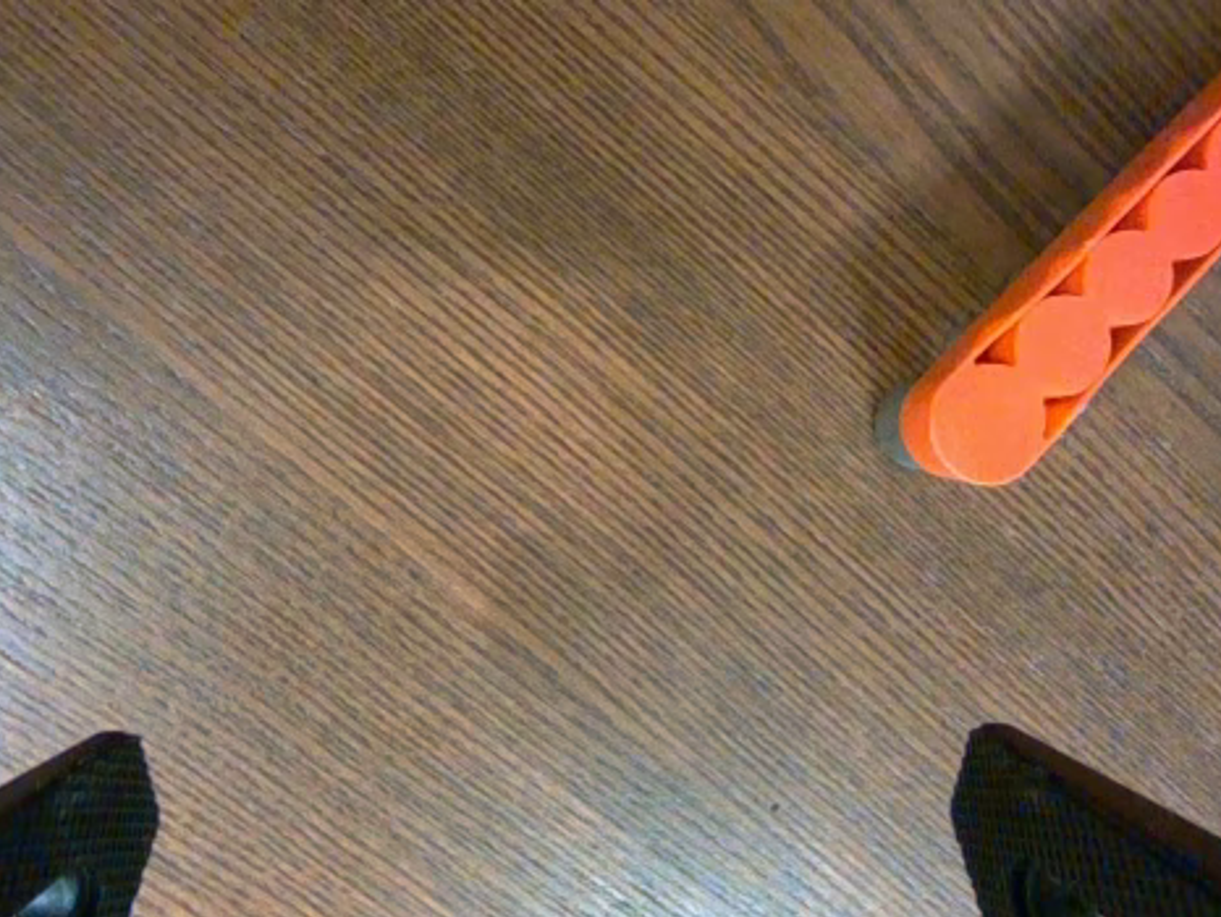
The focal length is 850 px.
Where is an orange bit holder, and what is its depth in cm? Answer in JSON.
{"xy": [968, 428], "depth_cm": 12.6}
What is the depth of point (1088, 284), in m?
0.125
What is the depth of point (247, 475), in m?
0.140
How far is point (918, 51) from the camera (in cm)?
14.3
